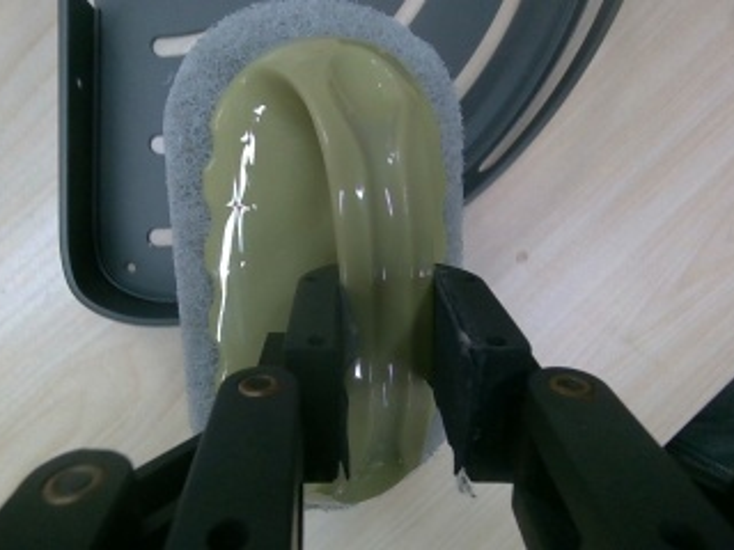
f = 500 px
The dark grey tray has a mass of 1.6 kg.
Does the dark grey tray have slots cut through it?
Yes, the dark grey tray has slots cut through it.

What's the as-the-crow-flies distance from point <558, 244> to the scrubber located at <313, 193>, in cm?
Measured in 3D, the distance from point <558, 244> to the scrubber located at <313, 193> is 18.8 cm.

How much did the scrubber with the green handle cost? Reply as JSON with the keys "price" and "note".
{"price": null, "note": "The price can't be told from the photo."}

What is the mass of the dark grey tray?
The dark grey tray has a mass of 1.6 kg.

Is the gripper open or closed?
Closed around the green handle.

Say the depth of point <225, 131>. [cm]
Measured from the camera, point <225, 131> is 11.3 cm away.

